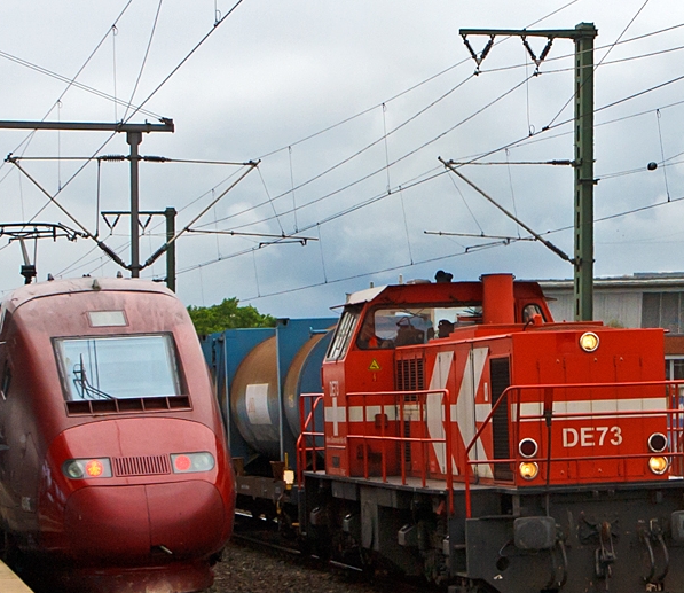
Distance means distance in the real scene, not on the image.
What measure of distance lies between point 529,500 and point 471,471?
1080 millimetres

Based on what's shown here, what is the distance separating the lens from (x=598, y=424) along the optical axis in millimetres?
11360

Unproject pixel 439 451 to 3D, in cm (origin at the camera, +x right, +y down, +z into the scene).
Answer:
(88, 140, 1221)

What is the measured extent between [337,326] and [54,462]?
399cm

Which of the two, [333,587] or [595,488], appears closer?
[595,488]

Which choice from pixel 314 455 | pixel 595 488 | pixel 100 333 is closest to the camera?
pixel 595 488

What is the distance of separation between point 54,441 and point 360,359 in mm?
3374

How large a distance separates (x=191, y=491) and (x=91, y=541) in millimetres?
948

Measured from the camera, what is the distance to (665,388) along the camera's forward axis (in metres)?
11.4

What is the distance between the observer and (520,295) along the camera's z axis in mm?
13382

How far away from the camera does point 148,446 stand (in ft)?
38.1

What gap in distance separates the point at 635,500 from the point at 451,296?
10.8ft

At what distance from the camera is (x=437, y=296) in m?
13.6

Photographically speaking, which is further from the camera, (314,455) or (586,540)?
(314,455)

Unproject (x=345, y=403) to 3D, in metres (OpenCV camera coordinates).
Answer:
(0.03, 1.07, 13.55)

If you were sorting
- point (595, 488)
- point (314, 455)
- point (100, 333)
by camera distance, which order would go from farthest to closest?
point (314, 455), point (100, 333), point (595, 488)

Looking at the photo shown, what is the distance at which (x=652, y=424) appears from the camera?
11.5 meters

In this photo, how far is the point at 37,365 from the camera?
12.3 m

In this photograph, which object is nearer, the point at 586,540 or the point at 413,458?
the point at 586,540

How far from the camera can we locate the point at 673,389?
458 inches

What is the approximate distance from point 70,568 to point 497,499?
3.75m

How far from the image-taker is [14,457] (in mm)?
12509

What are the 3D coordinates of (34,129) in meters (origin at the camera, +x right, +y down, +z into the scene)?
(-4.41, -2.41, 19.21)
